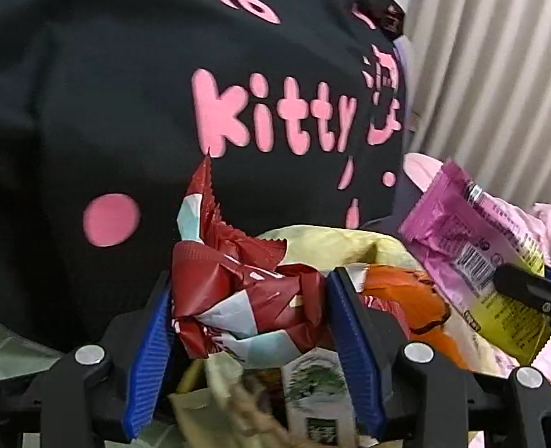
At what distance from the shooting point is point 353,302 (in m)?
0.10

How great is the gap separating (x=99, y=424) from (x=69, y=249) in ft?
0.57

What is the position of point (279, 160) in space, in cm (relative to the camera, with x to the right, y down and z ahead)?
(0.4, -5.7, 34.9)

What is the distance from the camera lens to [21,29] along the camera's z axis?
0.17 metres

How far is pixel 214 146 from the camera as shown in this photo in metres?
0.28

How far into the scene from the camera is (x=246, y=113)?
1.017 feet

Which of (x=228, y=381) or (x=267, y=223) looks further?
(x=267, y=223)

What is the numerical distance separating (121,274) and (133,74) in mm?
132

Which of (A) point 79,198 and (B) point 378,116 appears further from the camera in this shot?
(B) point 378,116

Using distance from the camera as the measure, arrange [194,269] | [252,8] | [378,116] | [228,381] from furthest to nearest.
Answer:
[378,116] > [252,8] > [228,381] > [194,269]

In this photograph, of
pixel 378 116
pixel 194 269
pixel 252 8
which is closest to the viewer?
pixel 194 269

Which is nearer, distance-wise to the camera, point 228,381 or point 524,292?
point 524,292

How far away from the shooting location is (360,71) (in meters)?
0.51

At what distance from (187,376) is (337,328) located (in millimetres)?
220

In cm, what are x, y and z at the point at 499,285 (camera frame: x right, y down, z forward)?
(13.0, 3.8, 19.9)

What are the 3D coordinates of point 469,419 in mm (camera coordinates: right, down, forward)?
(43, 43, 70)

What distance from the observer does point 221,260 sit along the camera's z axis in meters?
0.11

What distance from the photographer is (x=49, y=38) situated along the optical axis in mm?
189

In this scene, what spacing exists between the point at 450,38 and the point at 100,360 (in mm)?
2017

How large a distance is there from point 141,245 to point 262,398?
4.99 inches

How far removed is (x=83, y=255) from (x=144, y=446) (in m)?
0.15

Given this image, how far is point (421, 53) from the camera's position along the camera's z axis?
1.73 m

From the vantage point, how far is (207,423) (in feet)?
0.83
